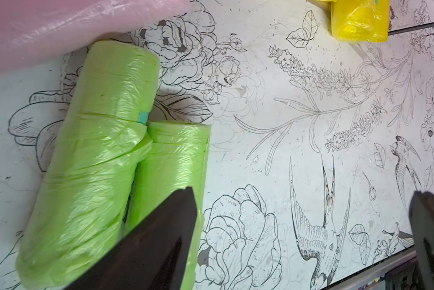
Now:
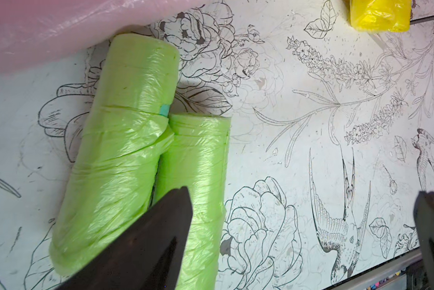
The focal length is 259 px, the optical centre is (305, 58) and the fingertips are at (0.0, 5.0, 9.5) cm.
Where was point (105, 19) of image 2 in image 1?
[84, 26]
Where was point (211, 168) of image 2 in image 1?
[190, 175]
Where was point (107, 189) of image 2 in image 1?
[80, 198]
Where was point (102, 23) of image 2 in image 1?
[80, 30]
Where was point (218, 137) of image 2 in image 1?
[198, 144]
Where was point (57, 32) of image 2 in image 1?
[33, 38]
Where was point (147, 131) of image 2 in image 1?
[124, 138]
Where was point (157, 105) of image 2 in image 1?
[136, 113]
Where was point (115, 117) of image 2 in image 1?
[92, 125]
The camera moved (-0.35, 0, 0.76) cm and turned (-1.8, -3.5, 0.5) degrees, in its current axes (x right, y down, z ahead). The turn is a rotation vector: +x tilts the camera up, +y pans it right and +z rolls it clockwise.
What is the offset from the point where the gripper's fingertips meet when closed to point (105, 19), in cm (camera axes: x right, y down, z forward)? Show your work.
Match in image 1: (84, 26)
Lens distortion: small
Corrected for the turn = (84, 26) rotated by (1.8, 3.5, -0.5) degrees = (109, 21)
Shift in x = 109 − 105 = 4 px, too small to triangulate
Estimated depth ≈ 18.1 cm
Right of the camera = (x − centre x) × depth / focal length = (105 − 305) × 18.1 / 259 = -14.0 cm
Down from the camera = (y − centre y) × depth / focal length = (19 − 58) × 18.1 / 259 = -2.7 cm
Offset = (right, down, depth) − fingertips = (-14.0, -2.7, 18.1) − (0.0, 5.0, 9.5) = (-14.0, -7.7, 8.6) cm
Between the fingers? no
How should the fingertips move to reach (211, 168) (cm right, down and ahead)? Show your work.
Match in image 1: (190, 175)
Lens distortion: small
Corrected for the turn = (190, 175) rotated by (1.8, 3.5, -0.5) degrees = (211, 164)
Shift in y = 164 − 168 = -4 px, too small to triangulate
Estimated depth ≈ 20.5 cm
Right of the camera ≈ -7.4 cm
Down from the camera ≈ 8.1 cm
Offset = (right, down, depth) − fingertips = (-7.4, 8.1, 20.5) − (0.0, 5.0, 9.5) = (-7.4, 3.1, 11.0) cm
Between the fingers? no
